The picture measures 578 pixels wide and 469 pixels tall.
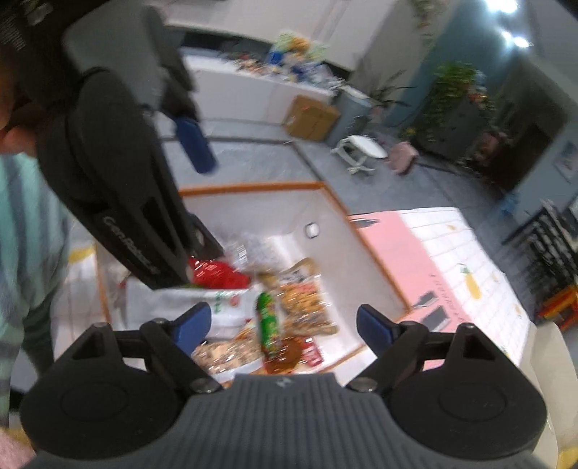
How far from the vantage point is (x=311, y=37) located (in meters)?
1.41

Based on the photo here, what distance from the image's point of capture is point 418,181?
2104 millimetres

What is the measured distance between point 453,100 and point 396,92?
2.234 feet

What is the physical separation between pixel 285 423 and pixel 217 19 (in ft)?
5.57

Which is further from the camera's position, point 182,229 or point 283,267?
point 283,267

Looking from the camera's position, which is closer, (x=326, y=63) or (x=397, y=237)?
(x=397, y=237)

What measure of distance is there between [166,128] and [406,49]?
204.8cm

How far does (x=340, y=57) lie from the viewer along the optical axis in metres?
1.62

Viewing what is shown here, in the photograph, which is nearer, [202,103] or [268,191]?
[268,191]

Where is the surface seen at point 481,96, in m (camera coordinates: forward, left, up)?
(2.357, -2.485, 1.864)

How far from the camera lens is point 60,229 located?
217 millimetres

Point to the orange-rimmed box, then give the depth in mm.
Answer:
(336, 205), 352 mm

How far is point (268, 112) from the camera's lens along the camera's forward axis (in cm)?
152.6

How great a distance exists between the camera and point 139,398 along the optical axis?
0.153 ft

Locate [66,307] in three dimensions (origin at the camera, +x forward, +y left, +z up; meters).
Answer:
(0.226, 0.247, -0.072)

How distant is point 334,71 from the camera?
1.72 meters

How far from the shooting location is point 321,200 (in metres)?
0.37

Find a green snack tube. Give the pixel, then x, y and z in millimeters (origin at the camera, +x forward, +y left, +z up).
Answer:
(267, 321), at (298, 20, -88)

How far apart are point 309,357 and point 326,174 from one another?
4.207 feet
